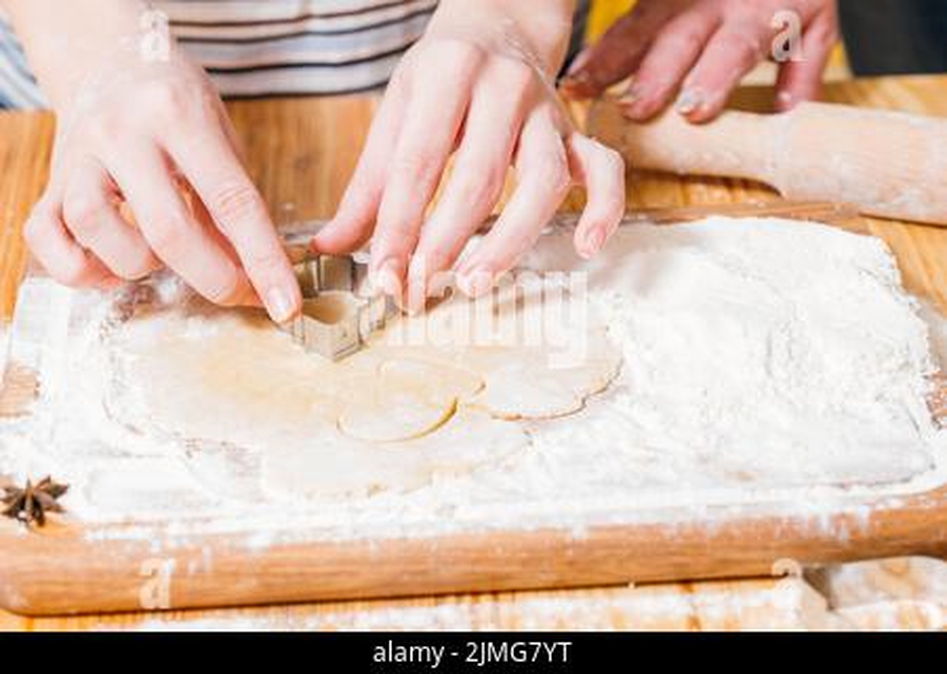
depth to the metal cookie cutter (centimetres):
97
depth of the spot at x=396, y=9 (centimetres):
116
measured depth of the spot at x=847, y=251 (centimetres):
101
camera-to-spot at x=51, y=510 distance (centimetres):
85
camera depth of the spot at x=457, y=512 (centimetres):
85
